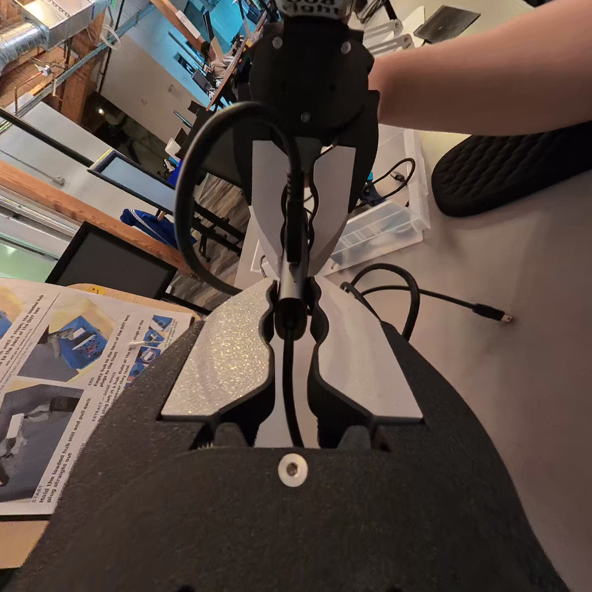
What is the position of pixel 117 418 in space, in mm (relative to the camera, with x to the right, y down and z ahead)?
(-44, 30, 61)

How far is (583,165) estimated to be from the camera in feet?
0.805

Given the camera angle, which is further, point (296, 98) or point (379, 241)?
point (379, 241)

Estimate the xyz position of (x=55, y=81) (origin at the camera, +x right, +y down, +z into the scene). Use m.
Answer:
(-4.102, -3.651, 4.228)

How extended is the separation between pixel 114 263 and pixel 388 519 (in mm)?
1038

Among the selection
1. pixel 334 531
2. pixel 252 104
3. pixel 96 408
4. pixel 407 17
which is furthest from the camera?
pixel 407 17

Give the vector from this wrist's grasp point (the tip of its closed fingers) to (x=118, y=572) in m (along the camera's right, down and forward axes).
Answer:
(-0.026, 0.050, -0.107)

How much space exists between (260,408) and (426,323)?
0.926ft

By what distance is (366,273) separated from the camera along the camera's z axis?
0.397 m

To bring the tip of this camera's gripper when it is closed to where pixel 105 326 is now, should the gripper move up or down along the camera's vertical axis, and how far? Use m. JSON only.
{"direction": "down", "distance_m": 0.057}

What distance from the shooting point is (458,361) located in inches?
10.21

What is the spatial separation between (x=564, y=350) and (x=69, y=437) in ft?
1.815

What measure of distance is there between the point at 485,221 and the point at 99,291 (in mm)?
577

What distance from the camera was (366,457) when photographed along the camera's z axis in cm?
5.2

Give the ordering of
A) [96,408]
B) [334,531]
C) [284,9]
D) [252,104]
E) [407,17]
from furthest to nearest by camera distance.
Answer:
[407,17], [96,408], [284,9], [252,104], [334,531]

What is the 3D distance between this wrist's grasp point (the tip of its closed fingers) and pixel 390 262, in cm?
27.5

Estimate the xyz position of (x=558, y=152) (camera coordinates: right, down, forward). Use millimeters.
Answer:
(271, -148, 257)

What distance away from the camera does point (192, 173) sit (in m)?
0.080

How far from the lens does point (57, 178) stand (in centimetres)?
403.5

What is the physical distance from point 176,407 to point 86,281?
993 millimetres

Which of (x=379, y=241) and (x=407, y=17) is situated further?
(x=407, y=17)

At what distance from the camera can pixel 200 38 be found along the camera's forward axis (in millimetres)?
4815

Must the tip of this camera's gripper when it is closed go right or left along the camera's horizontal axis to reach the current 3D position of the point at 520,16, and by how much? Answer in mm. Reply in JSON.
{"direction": "right", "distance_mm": 192}

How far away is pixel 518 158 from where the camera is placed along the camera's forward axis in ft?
0.927

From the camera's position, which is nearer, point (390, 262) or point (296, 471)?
point (296, 471)

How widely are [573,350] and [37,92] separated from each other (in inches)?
270.63

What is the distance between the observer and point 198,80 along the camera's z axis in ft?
13.058
